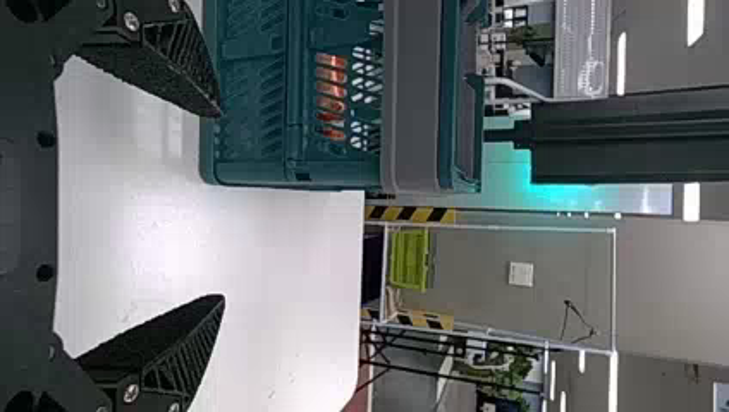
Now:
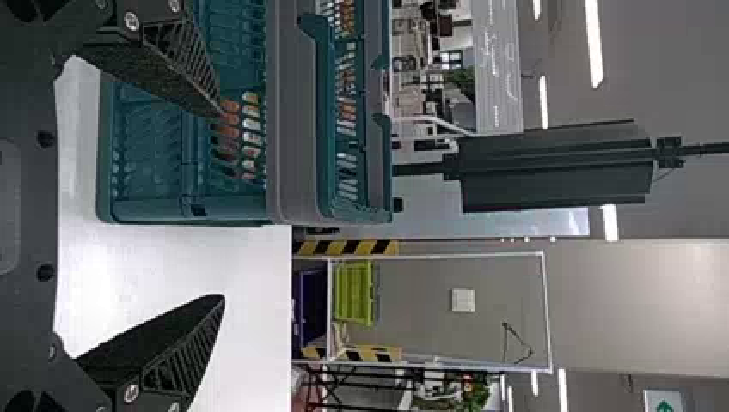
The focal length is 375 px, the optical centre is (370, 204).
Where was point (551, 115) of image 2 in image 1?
[627, 79]
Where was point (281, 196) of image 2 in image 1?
[395, 162]
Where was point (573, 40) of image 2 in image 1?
out of view
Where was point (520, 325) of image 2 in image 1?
[583, 304]
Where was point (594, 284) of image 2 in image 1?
[671, 266]
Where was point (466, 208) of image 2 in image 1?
[537, 179]
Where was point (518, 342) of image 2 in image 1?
[579, 321]
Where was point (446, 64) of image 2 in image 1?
[509, 21]
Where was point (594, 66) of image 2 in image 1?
[691, 20]
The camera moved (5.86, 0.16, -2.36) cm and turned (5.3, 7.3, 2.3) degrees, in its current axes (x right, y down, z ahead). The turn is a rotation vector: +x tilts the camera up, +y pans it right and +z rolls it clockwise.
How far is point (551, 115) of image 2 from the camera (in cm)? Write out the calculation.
Match in image 1: (627, 79)
Lens distortion: small
With the camera's turn undone = (627, 79) rotated by (-5.3, -7.3, -2.3) degrees = (553, 116)
Shift in x = 553 − 551 = 2 px, too small to triangulate
Depth by eye ≈ 501.9 cm
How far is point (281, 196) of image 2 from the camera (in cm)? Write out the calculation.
Match in image 1: (395, 162)
Lens distortion: small
With the camera's turn undone = (395, 162) rotated by (-5.3, -7.3, -2.3) degrees = (346, 197)
Shift in x = 346 − 281 = 65 px
Pixels from centre = 346 − 370 = -24 px
Depth = (focal length × move right − pixels from centre × move ahead) ÷ shift = (375 × 5.86 − (-24) × (-2.36)) ÷ 65 = (2197.5 − 56.64) ÷ 65 = 2140.86 ÷ 65 = 32.9 cm
